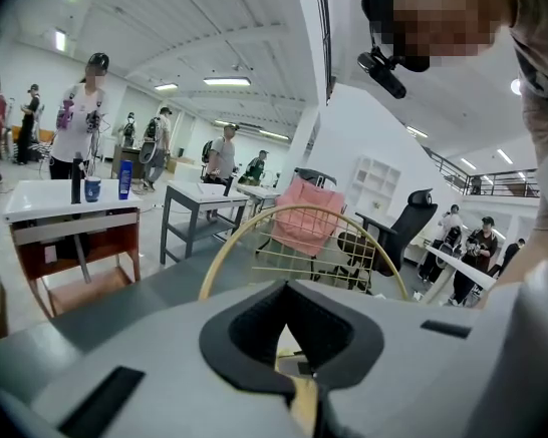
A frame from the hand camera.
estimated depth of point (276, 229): 1.38m.
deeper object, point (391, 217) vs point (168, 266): Point (391, 217).
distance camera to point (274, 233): 1.41m.
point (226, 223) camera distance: 1.64m.
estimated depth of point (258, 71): 2.11m.
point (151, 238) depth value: 1.54m.
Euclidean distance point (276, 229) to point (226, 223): 0.61m.
